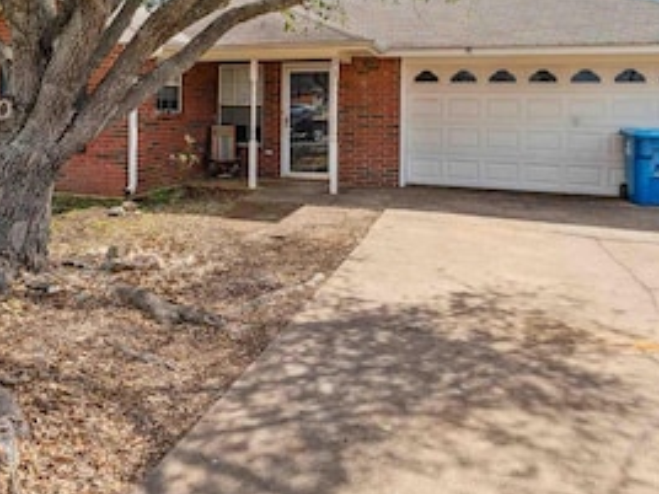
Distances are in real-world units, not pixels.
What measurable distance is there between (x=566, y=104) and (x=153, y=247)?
24.8ft

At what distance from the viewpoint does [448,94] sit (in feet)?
39.6

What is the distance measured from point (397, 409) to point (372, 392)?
216 millimetres

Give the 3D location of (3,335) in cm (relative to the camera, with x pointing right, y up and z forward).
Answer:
(-216, -57, 432)

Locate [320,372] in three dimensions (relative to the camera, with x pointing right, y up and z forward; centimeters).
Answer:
(-8, -71, 415)

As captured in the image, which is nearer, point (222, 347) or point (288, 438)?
point (288, 438)

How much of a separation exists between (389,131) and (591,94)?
3.26 m

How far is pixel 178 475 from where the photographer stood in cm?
295

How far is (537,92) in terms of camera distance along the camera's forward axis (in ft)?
38.3

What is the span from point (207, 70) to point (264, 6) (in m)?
7.28

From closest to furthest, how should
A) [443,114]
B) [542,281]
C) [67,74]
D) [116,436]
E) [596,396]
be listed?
[116,436] → [596,396] → [67,74] → [542,281] → [443,114]

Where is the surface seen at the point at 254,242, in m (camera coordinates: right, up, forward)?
(-0.90, 0.09, 7.71)

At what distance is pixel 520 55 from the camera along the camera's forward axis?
10955 millimetres

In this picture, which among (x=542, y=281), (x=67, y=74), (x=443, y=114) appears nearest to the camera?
(x=67, y=74)

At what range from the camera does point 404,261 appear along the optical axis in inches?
270

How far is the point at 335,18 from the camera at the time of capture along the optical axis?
12.0 m

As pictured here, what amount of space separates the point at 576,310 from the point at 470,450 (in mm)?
2607

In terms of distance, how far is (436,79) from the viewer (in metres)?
12.1

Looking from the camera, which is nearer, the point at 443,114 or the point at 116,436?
the point at 116,436

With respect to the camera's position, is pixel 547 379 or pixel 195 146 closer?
pixel 547 379

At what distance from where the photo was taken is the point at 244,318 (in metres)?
5.12

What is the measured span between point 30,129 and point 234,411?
3.19 metres

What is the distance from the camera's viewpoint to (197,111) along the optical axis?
12477mm
